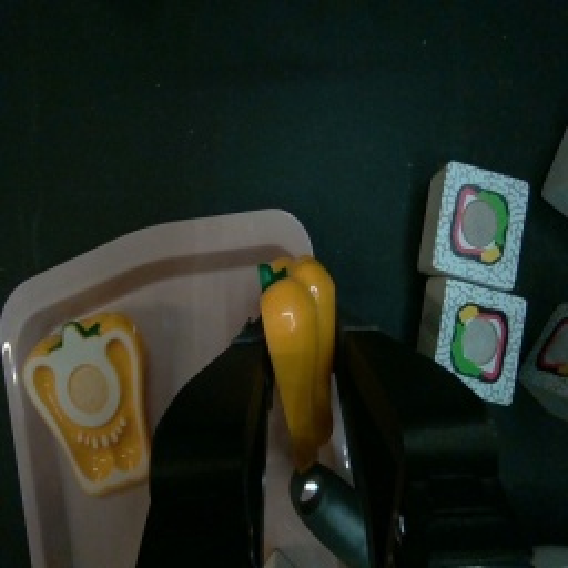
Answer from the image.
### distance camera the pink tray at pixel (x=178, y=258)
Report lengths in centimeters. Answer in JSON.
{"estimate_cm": 16.5}

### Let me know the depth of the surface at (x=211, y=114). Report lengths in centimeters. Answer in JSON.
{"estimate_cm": 17.9}

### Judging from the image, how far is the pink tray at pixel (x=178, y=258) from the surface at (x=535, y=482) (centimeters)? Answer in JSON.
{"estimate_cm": 19.7}

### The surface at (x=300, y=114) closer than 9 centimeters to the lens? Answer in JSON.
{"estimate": false}

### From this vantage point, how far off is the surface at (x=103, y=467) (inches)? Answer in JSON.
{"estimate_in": 6.0}

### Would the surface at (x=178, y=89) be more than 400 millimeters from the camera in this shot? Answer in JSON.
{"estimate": false}

